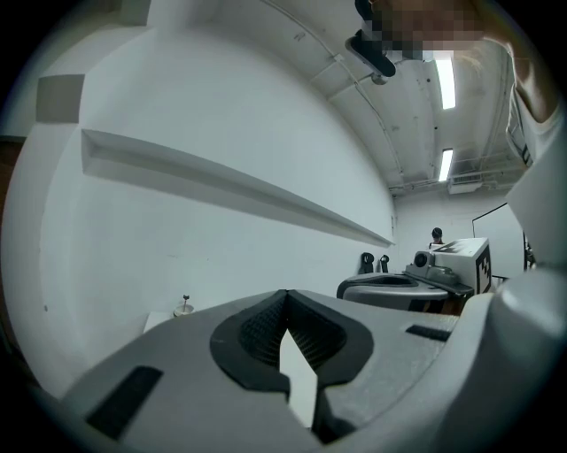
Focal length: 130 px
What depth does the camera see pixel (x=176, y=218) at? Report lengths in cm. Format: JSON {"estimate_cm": 54.9}
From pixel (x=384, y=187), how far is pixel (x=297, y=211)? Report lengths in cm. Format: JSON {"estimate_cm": 312.4}
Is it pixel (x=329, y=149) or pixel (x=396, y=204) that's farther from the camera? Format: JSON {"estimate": "pixel (x=396, y=204)"}
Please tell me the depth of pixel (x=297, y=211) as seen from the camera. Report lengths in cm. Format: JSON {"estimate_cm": 104.6}
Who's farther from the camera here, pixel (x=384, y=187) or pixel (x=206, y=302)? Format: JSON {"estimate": "pixel (x=384, y=187)"}
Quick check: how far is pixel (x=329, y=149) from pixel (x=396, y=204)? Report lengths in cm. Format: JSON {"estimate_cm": 388.4}
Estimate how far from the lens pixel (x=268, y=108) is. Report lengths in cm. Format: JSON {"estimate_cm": 75.9}
